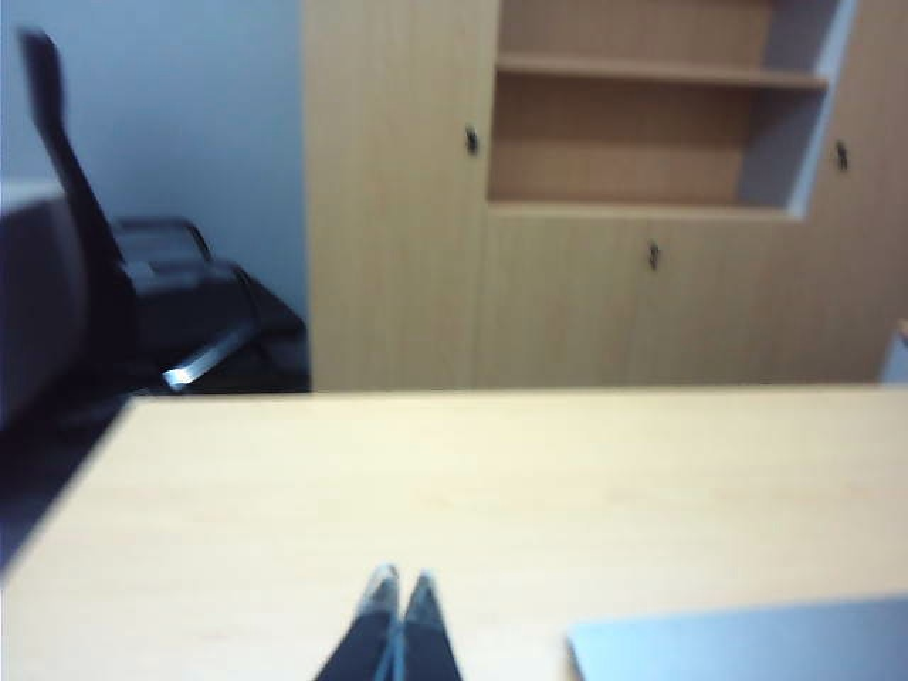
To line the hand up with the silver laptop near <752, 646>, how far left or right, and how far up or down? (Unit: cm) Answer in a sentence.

You point straight at the silver laptop near <752, 646> after moving 18.7 cm to the right and 28.4 cm down.

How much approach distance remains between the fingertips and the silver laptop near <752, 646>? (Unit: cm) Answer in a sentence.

The along-axis distance from the fingertips to the silver laptop near <752, 646> works out to 20.0 cm.

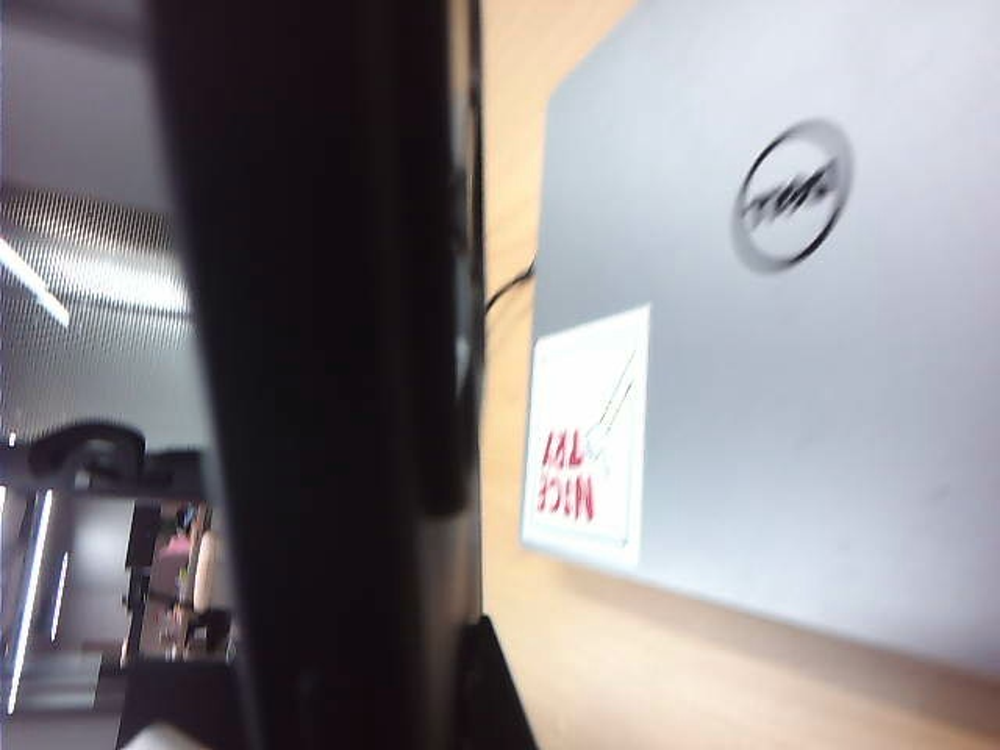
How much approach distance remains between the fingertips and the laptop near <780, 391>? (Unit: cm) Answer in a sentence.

The along-axis distance from the fingertips to the laptop near <780, 391> works out to 9.8 cm.

